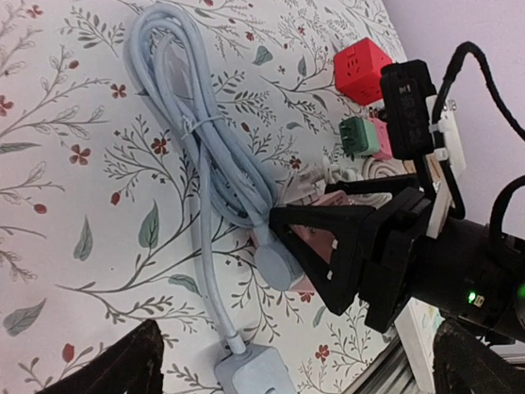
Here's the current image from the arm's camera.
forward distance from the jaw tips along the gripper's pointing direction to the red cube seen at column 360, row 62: 34 centimetres
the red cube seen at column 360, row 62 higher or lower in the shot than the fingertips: higher
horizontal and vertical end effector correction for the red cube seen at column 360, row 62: 8 centimetres to the right and 6 centimetres up
